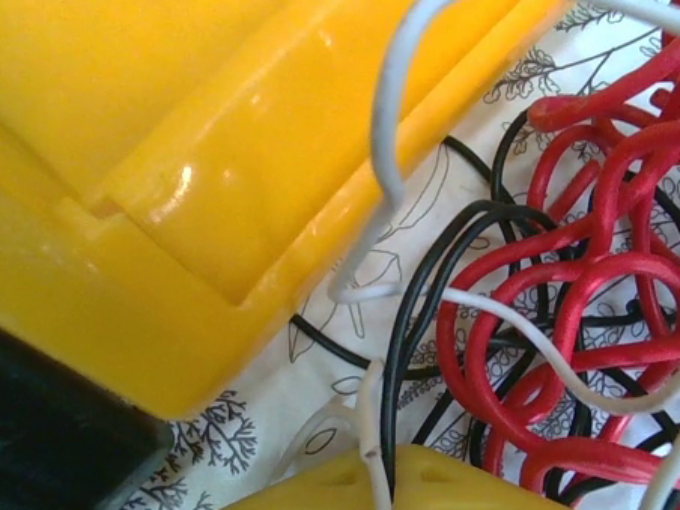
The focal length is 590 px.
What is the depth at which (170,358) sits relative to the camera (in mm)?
66

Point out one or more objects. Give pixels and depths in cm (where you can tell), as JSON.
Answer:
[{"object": "white wire", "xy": [375, 458]}, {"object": "yellow bin", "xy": [191, 97], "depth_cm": 6.5}]

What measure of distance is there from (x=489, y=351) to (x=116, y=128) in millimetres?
78

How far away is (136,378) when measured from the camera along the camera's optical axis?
2.53 inches

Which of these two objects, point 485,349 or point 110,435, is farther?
point 485,349

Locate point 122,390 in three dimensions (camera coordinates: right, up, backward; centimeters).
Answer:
(-2.3, -1.5, -6.4)

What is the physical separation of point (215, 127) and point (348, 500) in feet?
0.157

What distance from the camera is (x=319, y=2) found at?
0.068 meters

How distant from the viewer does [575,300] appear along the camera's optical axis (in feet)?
0.271

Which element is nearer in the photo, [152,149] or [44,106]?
[152,149]

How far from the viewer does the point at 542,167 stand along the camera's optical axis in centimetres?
10.5

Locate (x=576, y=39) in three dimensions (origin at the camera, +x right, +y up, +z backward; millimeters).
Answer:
(48, 44, -117)

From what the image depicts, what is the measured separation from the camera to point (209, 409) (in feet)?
0.328

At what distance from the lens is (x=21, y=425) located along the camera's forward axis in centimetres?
6.0

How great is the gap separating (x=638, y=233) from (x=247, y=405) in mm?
69

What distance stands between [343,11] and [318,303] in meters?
0.051

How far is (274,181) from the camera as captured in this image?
0.070 meters
